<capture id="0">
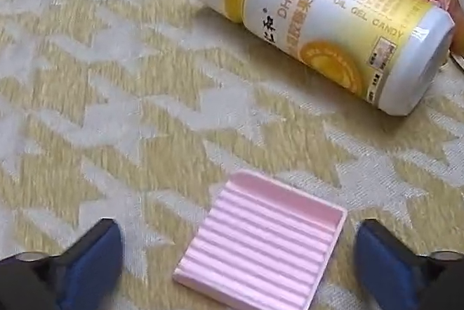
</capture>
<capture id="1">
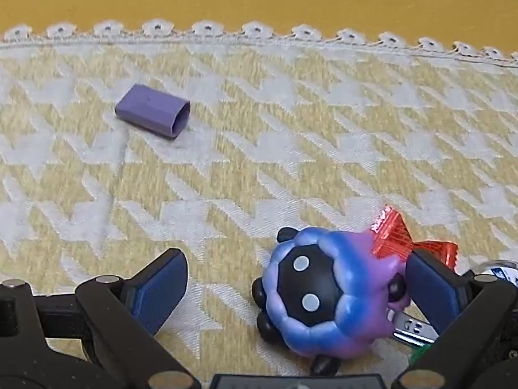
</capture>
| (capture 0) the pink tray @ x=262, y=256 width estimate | 0.043 meters. |
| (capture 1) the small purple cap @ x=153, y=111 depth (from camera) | 0.215 meters. |
